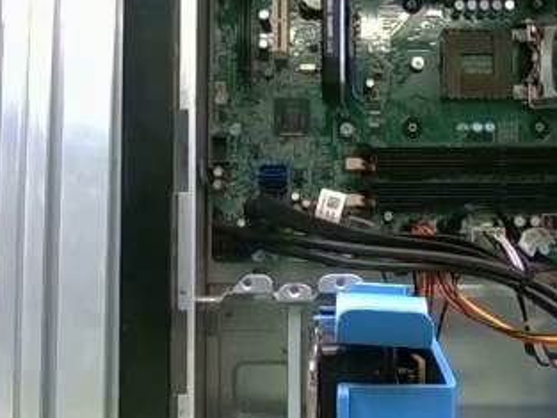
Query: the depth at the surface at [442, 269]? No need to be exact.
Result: Approximately 345 mm.
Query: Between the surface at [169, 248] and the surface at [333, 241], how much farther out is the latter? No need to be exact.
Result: Approximately 81 mm.
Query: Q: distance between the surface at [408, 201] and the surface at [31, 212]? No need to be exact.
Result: Approximately 233 mm.
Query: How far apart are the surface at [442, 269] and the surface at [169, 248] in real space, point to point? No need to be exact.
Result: Approximately 147 mm.
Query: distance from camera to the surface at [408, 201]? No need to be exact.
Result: Approximately 406 mm.
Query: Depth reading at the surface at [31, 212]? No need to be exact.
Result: Approximately 448 mm.
